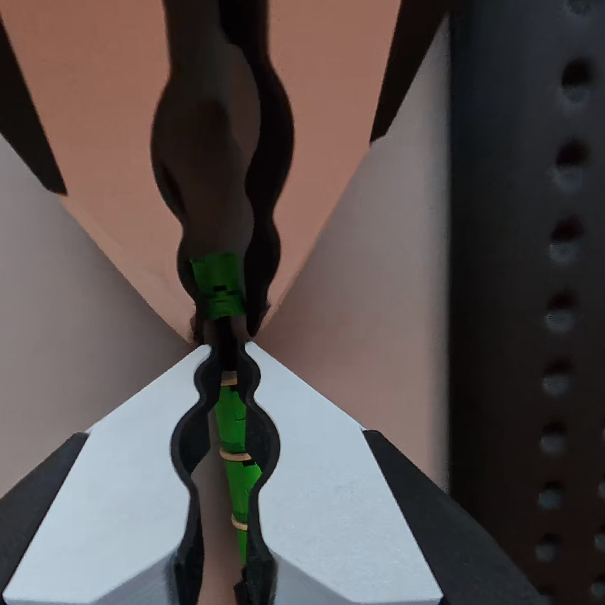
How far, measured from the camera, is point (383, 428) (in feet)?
0.561

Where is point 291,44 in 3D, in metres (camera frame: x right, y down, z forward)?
(-0.004, -0.044, 0.090)

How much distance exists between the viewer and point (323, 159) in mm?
107

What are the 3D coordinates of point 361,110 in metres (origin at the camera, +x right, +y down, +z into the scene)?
(0.010, -0.037, 0.104)

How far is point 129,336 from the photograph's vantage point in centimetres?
14.3

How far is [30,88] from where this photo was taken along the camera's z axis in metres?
0.077

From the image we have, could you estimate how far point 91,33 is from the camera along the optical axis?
7.7 centimetres

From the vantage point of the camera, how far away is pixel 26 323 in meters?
0.134

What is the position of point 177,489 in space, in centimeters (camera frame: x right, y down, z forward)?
(-2.3, 3.4, 7.4)

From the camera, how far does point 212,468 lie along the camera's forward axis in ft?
0.502

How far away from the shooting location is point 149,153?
0.300 ft

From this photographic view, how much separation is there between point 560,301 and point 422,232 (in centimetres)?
4.9

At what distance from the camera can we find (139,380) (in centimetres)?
14.4
